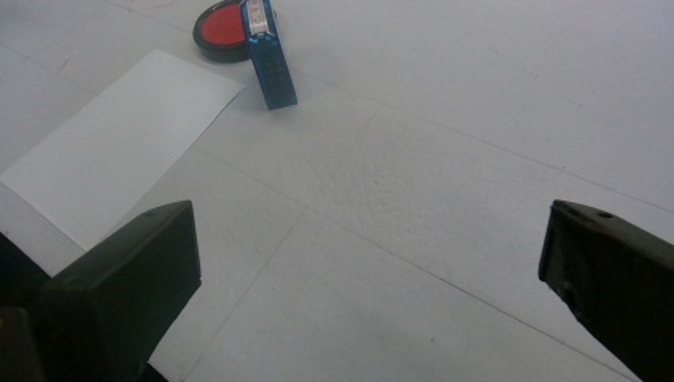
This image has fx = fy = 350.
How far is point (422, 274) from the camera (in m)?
0.175
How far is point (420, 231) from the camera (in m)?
0.187
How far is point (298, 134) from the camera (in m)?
0.230
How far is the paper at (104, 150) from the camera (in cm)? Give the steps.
Real span: about 14.7 cm
Opposite edges: (44, 214), (188, 63)
Span in the image = sqrt((188 - 44)^2 + (214 - 63)^2) = 209 px
Distance = focal length * real span / span in the image = 350 * 14.7 / 209 = 24.6 cm
